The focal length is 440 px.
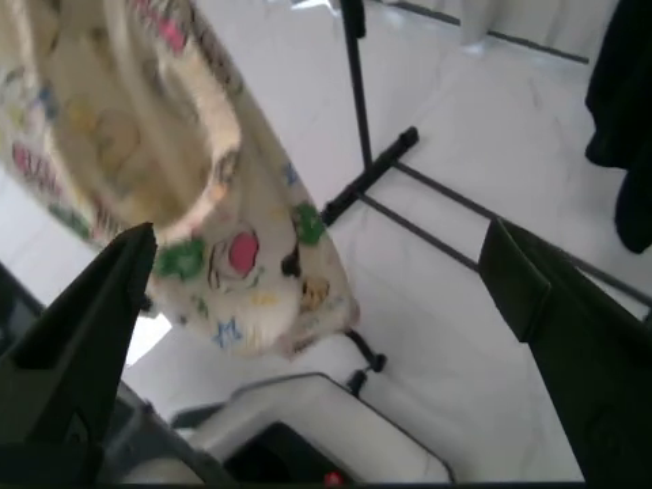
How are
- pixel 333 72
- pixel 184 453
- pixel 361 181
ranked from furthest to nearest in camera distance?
pixel 333 72, pixel 361 181, pixel 184 453

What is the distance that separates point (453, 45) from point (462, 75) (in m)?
0.150

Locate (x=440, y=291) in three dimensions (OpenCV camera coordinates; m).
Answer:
(0.270, 0.111, 1.077)

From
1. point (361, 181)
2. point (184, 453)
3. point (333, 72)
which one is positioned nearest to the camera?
point (184, 453)

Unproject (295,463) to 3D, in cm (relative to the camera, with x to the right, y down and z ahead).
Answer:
(-5.0, 35.2, 70.2)

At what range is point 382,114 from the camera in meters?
1.407

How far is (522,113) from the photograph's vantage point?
4.306 feet

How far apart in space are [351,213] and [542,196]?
0.486 metres

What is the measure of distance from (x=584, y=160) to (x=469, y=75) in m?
0.449

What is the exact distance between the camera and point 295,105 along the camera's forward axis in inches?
58.69

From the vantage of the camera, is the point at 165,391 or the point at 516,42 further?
the point at 516,42

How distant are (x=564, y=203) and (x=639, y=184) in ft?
1.666

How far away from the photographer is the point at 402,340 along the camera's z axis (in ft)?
3.393

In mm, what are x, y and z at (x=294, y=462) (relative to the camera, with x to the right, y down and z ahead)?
(-53, 351, 704)

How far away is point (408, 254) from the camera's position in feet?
3.742

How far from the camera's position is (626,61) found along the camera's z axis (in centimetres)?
67.9

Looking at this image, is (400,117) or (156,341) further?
(400,117)

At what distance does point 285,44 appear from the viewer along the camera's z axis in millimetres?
1664

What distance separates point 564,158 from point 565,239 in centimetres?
25.3

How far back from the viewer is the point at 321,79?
1530 mm

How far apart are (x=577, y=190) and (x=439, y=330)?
0.511 metres

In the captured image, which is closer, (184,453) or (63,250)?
(184,453)

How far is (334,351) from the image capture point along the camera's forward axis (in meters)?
1.034
